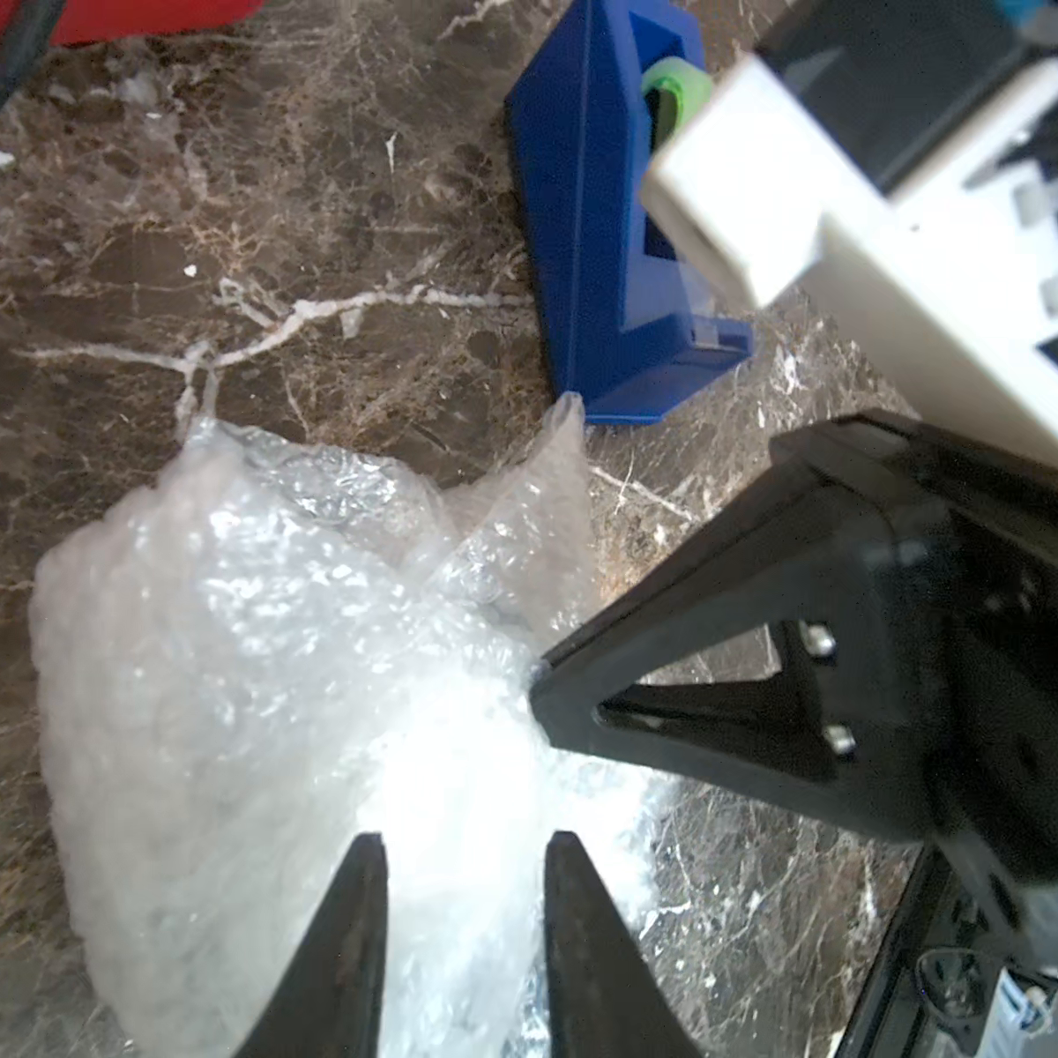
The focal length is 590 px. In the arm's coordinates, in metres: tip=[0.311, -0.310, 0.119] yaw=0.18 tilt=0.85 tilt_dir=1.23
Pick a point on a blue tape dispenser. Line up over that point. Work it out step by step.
Blue tape dispenser: pixel (624, 248)
Where the gripper would land: (299, 776)
Gap right in the image: about 0.099 m
Gap up in the image: about 0.178 m
Image right, in the arm's axes = (cos(yaw), sin(yaw)) = (cos(0.18), sin(0.18)) = (0.984, 0.179)
Image up, in the arm's axes = (-sin(yaw), cos(yaw)) = (-0.179, 0.984)
Move = gap right * image right + gap up * image up = 0.099 * (0.984, 0.179) + 0.178 * (-0.179, 0.984) = (0.066, 0.193) m
Target = tip + move = (0.311, -0.310) + (0.066, 0.193) = (0.377, -0.117) m
Distance to move = sqrt(0.066^2 + 0.193^2) = 0.204 m
Lined up before the move (within 0.02 m)? 0.204 >= 0.02, so no
